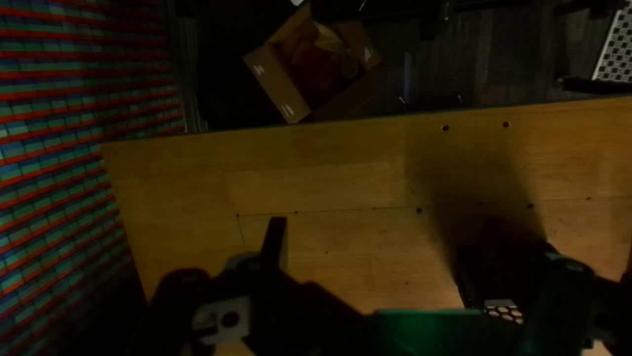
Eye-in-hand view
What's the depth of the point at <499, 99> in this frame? Depth: 135 centimeters.
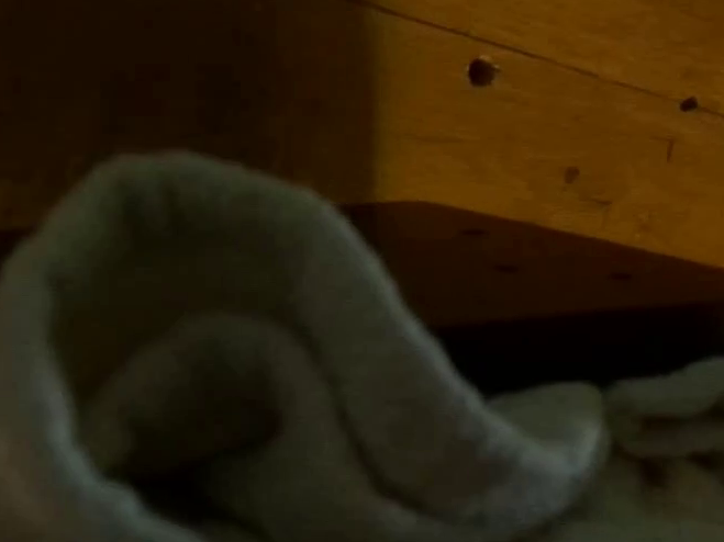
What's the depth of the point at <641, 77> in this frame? Depth: 30 centimeters.
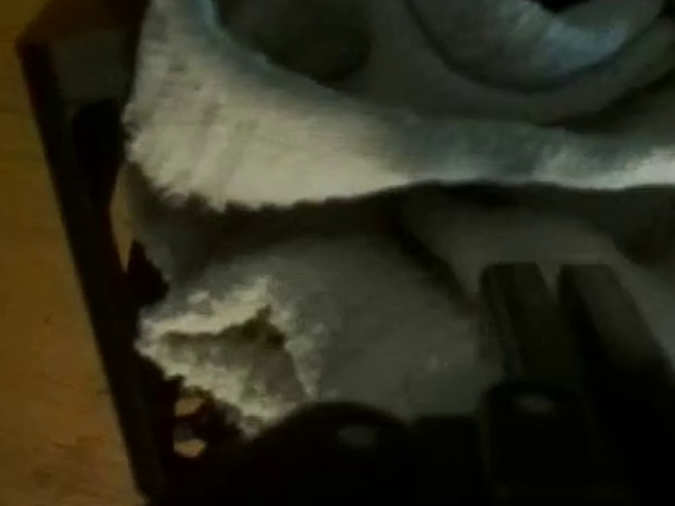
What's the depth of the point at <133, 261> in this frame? Depth: 20 centimeters.
